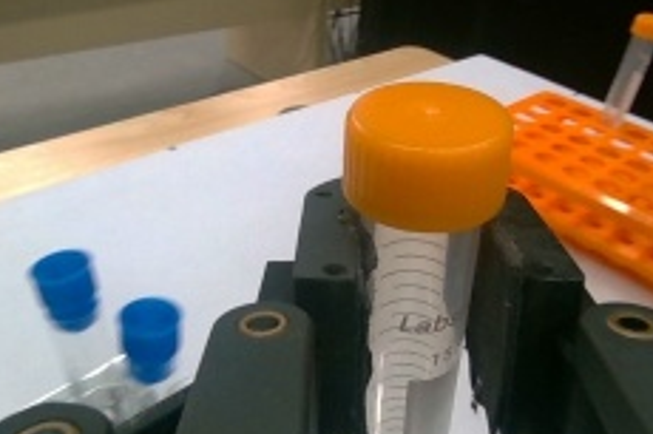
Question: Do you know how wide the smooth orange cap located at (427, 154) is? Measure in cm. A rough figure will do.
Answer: 2

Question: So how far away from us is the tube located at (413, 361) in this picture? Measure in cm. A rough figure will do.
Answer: 10

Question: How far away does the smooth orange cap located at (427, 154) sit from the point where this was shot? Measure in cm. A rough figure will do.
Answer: 8

